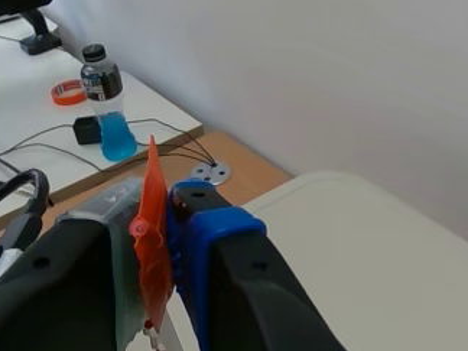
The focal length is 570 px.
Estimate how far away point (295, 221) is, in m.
0.596
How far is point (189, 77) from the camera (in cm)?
118.2
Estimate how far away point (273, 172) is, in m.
1.025
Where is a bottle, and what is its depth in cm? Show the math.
Pixel: (103, 83)
Opposite edges: (92, 44), (124, 158)
Size in the image = √((124 - 92)² + (158 - 44)²) = 118 px
Real size ≈ 22.7 cm
Distance = focal length · real size / size in the image = 570 · 22.7 / 118 = 109.7 cm
